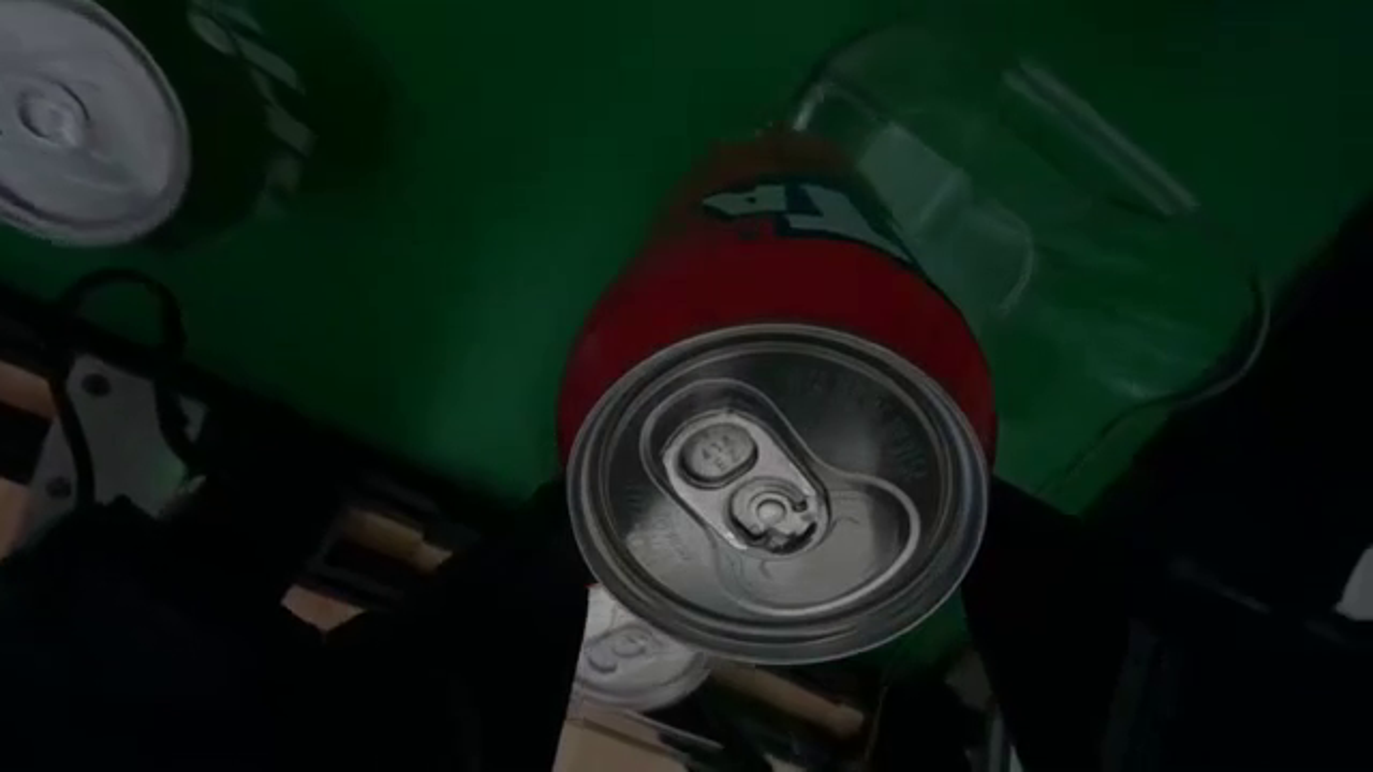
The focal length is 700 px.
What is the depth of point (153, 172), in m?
0.156
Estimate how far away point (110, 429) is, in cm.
28.0
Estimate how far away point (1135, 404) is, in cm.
35.5
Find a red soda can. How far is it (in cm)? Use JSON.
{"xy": [779, 417], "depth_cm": 8.5}
